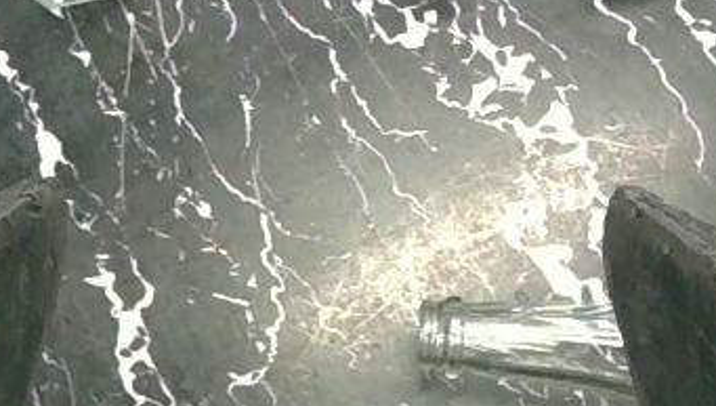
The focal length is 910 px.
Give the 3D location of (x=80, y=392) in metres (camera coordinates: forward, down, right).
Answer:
(0.420, 0.084, -0.125)

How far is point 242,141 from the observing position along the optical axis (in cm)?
44.5

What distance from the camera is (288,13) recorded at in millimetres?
460

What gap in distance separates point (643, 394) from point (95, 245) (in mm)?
342

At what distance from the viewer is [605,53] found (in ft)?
1.467

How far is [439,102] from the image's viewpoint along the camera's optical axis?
17.52 inches

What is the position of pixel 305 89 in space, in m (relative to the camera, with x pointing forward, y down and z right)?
(0.450, -0.057, -0.026)

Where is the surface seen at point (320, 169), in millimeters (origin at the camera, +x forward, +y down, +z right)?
(440, -17, -18)

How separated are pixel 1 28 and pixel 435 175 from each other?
239 mm

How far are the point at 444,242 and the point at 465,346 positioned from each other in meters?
0.064

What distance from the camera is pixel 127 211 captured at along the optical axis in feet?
1.440

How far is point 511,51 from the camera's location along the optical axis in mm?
449

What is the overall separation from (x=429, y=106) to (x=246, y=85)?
92mm

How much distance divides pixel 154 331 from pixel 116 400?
0.034 meters

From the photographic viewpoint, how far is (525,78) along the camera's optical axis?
1.462ft

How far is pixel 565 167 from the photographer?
0.434 meters

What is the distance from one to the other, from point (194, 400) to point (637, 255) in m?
0.313

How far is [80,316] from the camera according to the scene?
1.405ft
